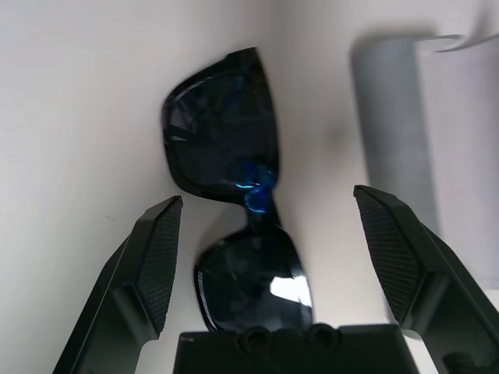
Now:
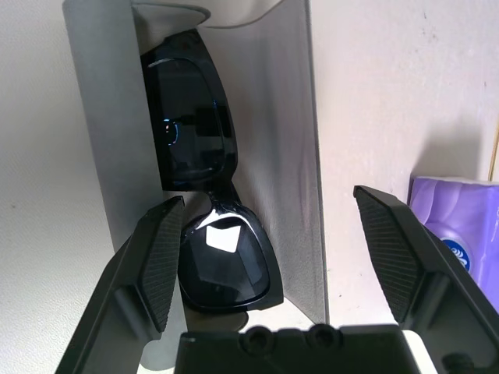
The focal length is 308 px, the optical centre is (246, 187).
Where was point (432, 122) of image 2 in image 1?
out of view
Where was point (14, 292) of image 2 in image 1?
[317, 270]
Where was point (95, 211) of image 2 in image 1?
hidden
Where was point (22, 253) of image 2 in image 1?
[323, 239]
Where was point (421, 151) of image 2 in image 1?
out of view
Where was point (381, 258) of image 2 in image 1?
on the gripper
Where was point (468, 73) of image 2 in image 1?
out of view
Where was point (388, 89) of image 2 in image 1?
out of view
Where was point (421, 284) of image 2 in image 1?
on the gripper
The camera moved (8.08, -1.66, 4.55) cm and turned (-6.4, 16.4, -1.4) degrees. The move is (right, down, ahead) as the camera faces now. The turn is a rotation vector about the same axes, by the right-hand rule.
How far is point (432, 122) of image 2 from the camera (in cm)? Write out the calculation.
Match in image 1: out of view, so can't triangulate
Depth ≈ 23.3 cm
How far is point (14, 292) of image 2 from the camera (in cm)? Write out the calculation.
Match in image 1: (317, 270)
Lens distortion: small
With the camera's turn undone = (317, 270) rotated by (6.4, -16.4, 1.4) degrees = (225, 233)
Shift in x = 225 - 14 = 211 px
Pixels from centre = 225 - 246 = -21 px
Depth = (focal length * move right - pixels from centre * move ahead) / shift = (308 * 8.08 - (-21) * 4.55) / 211 = (2488.64 - (-95.55)) / 211 = 2584.19 / 211 = 12.2 cm
